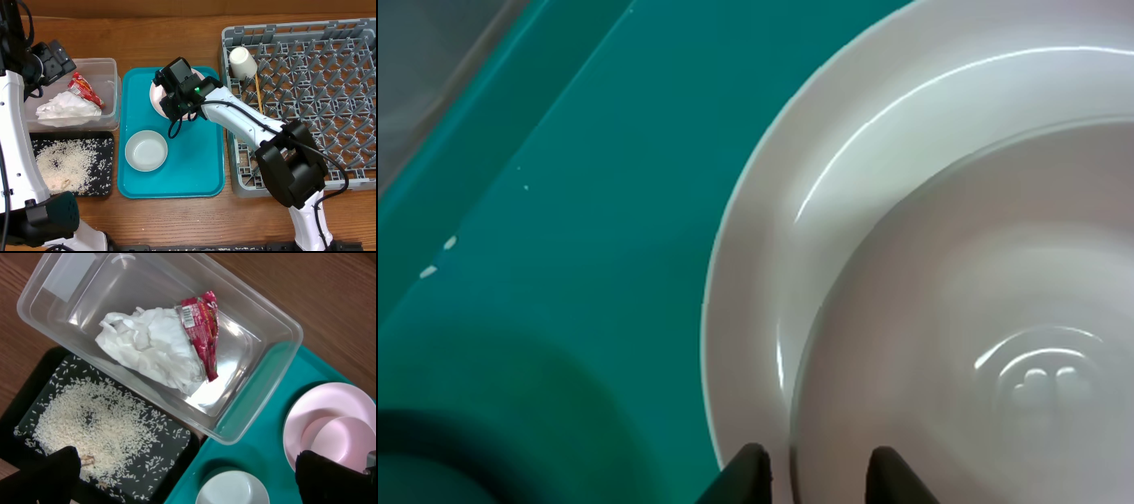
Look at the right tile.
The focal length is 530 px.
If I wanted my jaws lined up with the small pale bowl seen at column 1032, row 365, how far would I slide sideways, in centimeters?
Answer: 5.4 cm to the right.
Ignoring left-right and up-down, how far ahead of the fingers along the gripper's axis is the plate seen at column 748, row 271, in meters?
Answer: About 0.055 m.
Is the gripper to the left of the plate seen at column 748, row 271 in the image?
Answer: no
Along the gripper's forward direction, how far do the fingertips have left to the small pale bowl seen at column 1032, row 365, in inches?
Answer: Roughly 1.5 in ahead of the tips.
